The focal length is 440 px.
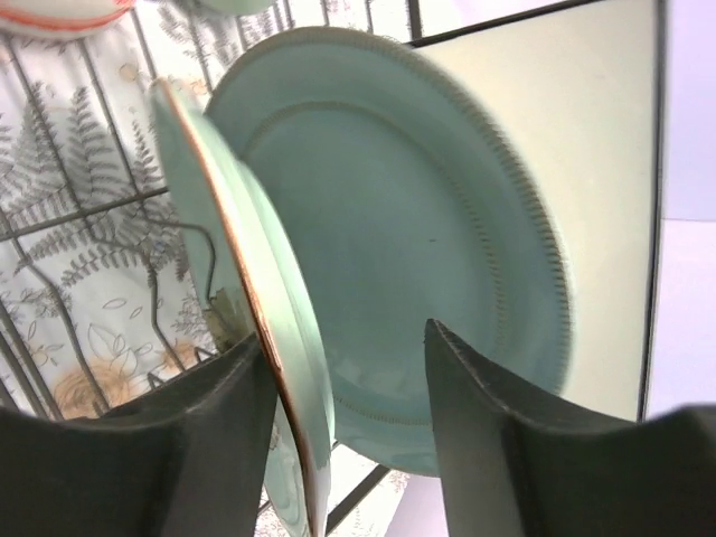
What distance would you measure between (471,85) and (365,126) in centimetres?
7.0

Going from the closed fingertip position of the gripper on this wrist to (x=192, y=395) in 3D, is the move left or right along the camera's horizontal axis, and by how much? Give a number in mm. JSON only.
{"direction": "left", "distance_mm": 30}

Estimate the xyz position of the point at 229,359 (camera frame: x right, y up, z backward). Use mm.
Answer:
(-31, -21, -105)

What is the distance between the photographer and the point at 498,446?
7.2 cm

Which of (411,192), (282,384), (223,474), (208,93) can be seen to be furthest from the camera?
(208,93)

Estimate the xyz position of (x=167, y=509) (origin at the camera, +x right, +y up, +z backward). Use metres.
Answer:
(-0.028, -0.035, -0.064)

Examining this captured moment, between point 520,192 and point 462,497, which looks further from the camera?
point 520,192

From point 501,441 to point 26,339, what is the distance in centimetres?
25.3

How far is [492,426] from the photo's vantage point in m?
0.074

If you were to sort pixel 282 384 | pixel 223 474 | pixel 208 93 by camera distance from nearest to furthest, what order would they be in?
pixel 223 474
pixel 282 384
pixel 208 93

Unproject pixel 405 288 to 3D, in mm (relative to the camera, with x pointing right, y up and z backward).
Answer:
(22, -7, -202)

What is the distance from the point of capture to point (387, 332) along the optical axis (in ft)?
0.722

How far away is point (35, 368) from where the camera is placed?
0.233 m

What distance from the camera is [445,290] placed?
0.614 feet

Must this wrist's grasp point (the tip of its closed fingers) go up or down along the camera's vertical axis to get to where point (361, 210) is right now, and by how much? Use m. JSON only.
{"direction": "up", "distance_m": 0.047}

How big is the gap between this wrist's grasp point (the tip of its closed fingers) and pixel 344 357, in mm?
102

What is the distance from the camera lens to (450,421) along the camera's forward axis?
10.8 centimetres

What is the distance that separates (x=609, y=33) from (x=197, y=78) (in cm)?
22.6

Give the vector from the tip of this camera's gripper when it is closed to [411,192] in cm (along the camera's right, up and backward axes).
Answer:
(2.3, 5.1, -2.8)

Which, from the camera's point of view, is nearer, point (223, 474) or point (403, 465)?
point (223, 474)

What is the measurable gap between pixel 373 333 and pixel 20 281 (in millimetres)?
183

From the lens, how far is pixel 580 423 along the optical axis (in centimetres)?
6.5

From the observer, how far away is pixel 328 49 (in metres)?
0.164

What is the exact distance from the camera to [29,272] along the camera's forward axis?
0.225 meters

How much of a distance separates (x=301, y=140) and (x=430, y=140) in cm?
6.6

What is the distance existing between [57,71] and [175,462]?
0.243 m

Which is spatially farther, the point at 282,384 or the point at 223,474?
the point at 282,384
